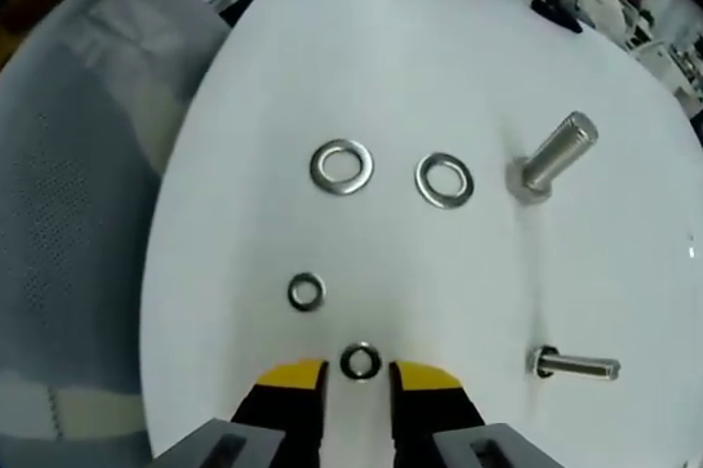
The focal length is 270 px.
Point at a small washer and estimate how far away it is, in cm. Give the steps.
Location: (359, 362)
Endpoints: (339, 361), (381, 361)
Span in the image = 381 - 339 = 42 px
Physical span ≈ 2.0 cm
Distance from the camera = focal length * physical span / span in the image = 270 * 2.0 / 42 = 12.9 cm
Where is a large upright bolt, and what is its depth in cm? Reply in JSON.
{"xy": [555, 156], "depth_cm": 10.6}
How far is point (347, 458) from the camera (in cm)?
10.9
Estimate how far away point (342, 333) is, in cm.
12.7
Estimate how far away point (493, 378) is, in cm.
11.8
